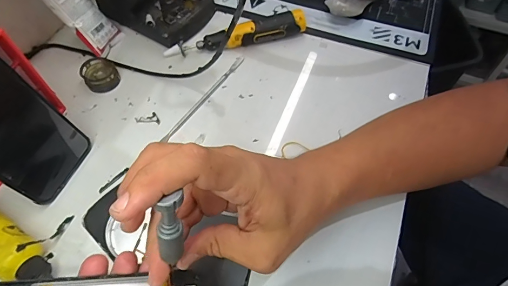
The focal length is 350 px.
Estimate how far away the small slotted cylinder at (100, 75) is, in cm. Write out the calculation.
Opposite edges: (79, 74), (120, 74)
Physical size ≈ 4.9 cm
Size in pixels = 120 - 79 = 41 px
Distance = focal length * physical size / size in pixels = 350 * 4.9 / 41 = 41.8 cm
